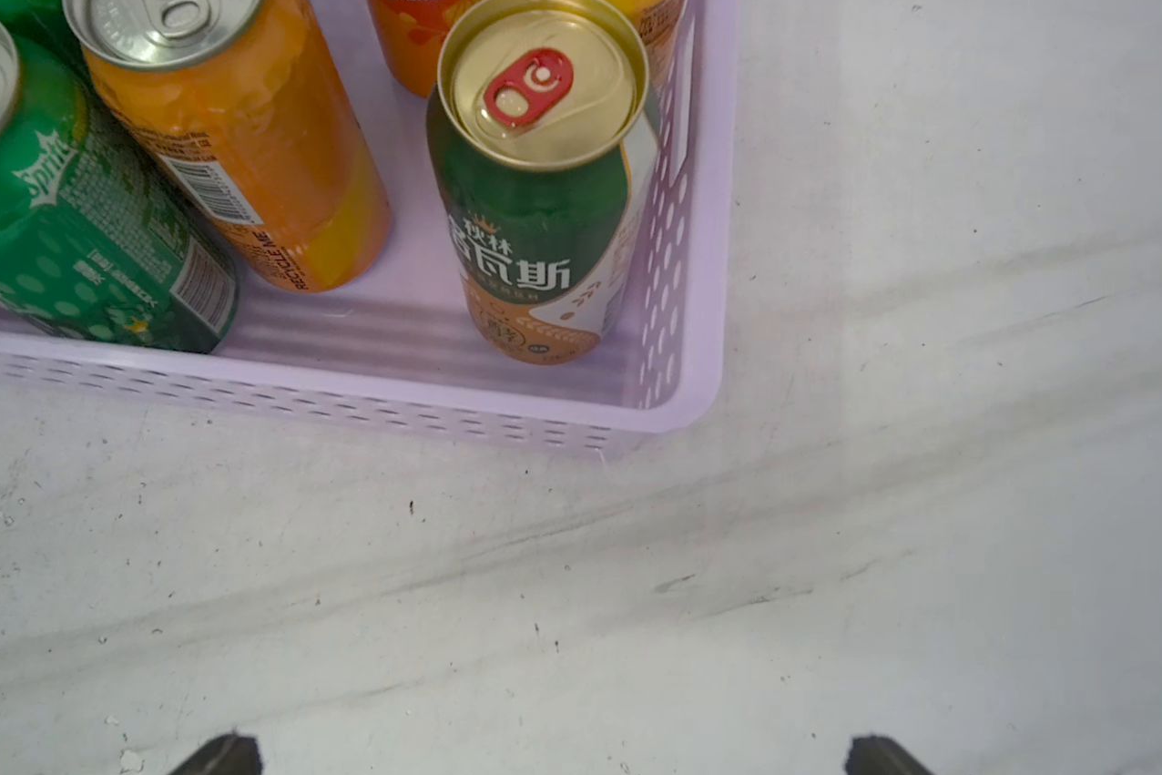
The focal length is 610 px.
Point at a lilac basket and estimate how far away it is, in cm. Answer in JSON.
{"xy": [372, 354], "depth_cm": 26.1}
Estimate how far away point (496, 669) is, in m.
0.23
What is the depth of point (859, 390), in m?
0.26
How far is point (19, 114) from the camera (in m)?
0.16
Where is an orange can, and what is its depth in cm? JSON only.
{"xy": [190, 16], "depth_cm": 16.2}
